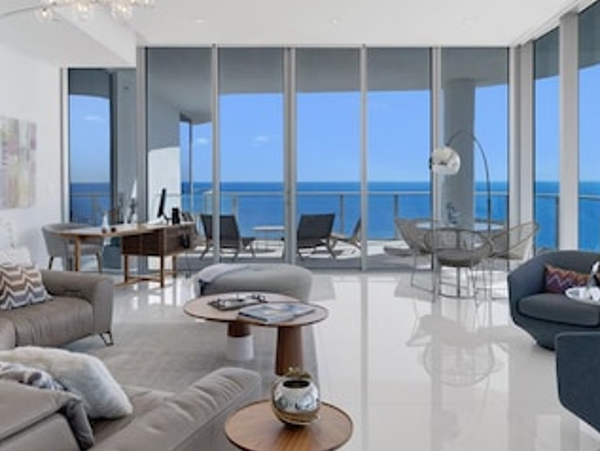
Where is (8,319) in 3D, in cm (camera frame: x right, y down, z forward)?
(-191, 60, 357)

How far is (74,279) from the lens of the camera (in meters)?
4.24

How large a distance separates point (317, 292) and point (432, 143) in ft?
9.12

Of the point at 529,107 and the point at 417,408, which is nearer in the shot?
the point at 417,408

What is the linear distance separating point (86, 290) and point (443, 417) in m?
2.72

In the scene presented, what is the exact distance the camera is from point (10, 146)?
549 centimetres

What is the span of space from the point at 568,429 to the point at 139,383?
2.52m

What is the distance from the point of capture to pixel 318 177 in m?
7.65

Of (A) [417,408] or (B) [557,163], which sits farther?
(B) [557,163]

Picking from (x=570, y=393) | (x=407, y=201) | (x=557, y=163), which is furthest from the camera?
(x=407, y=201)

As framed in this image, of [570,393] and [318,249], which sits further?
[318,249]

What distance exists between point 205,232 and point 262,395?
4483 millimetres

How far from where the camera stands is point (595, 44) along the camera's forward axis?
18.7ft

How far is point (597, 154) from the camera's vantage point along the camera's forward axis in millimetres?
5546

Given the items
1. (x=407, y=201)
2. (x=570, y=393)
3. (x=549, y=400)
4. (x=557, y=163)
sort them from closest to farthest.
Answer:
1. (x=570, y=393)
2. (x=549, y=400)
3. (x=557, y=163)
4. (x=407, y=201)

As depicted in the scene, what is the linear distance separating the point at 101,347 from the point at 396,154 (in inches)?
192

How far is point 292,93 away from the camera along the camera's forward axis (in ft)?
24.2

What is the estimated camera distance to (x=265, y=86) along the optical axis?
7433 mm

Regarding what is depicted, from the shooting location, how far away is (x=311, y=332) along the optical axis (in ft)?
15.6

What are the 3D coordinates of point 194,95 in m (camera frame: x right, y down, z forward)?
(-1.47, -1.81, 7.39)

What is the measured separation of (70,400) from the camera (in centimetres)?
166

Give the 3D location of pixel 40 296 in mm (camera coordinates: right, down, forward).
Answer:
(-1927, 515, 4032)

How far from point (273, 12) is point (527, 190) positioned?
4311 millimetres
